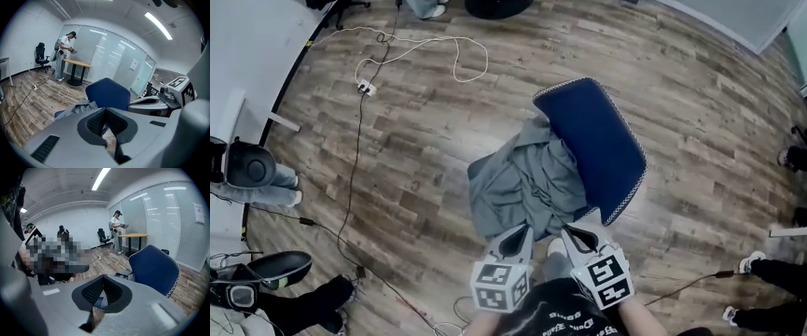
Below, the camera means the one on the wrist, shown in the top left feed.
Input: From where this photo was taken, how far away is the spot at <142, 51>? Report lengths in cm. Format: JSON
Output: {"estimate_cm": 174.4}
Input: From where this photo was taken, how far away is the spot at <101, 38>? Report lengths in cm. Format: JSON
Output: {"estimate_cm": 154.0}
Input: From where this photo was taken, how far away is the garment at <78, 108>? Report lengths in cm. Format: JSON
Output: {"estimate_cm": 39.8}
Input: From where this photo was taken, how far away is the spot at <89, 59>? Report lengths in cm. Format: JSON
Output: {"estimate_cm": 185.0}
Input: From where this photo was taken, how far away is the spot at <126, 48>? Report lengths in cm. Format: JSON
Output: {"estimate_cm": 171.6}
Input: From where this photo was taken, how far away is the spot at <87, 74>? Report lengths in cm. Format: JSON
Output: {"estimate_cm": 207.8}
